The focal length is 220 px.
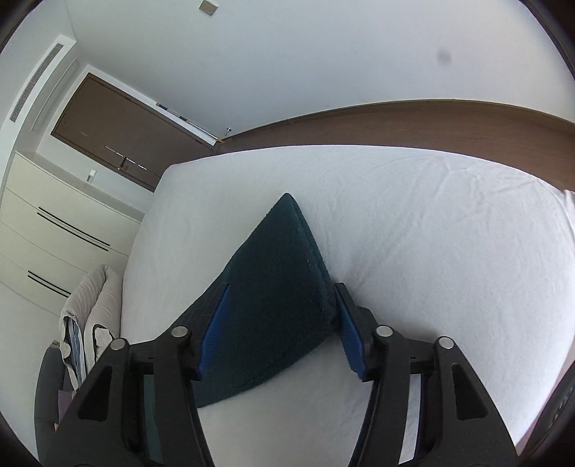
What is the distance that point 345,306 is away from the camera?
0.10m

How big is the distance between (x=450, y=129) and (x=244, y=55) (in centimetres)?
108.8

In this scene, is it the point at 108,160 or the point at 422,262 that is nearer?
the point at 422,262

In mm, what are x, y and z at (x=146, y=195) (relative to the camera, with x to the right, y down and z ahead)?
(-1631, -439, 2360)

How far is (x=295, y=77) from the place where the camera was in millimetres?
999

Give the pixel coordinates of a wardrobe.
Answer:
(53,233)

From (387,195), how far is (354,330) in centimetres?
8.8

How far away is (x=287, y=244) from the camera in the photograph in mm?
162

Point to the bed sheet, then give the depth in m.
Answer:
(431, 233), 0.100 m

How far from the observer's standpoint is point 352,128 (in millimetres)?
1042

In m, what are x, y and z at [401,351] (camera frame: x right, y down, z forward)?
(0.044, 0.043, 0.063)

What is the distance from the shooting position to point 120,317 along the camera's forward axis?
81.6cm

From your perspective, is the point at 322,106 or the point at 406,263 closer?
the point at 406,263

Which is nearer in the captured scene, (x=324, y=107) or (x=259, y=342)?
(x=259, y=342)

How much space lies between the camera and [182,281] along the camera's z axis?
317 millimetres

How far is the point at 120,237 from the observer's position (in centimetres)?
197.1

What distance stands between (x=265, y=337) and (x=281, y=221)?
8.9 centimetres

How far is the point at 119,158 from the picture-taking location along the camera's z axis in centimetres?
211.5

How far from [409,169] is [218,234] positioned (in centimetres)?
22.4
